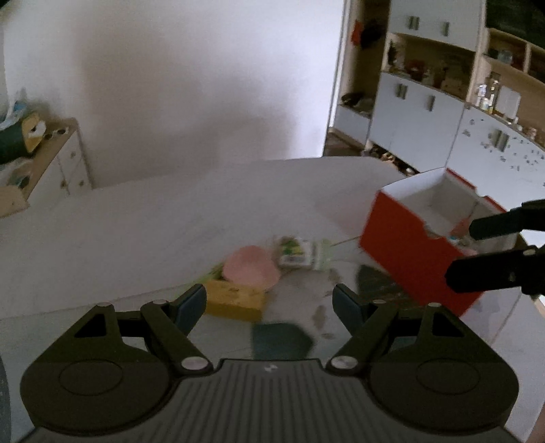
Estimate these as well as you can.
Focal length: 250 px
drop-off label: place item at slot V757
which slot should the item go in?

slot V757

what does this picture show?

a black gripper is reaching over a pale surface with a few small items and an open red box on it.

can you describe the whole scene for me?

a pale surface fills most of the view, with a small cluster of objects near the middle and an open box on the right. dark gripper parts show at the bottom and at the right edge. behind it there's a plain light wall, plus white cupboards and cluttered shelves.

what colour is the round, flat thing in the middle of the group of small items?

it's pink.

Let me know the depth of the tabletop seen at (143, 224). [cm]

40 centimetres.

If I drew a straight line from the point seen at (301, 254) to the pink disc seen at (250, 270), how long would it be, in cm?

7 centimetres.

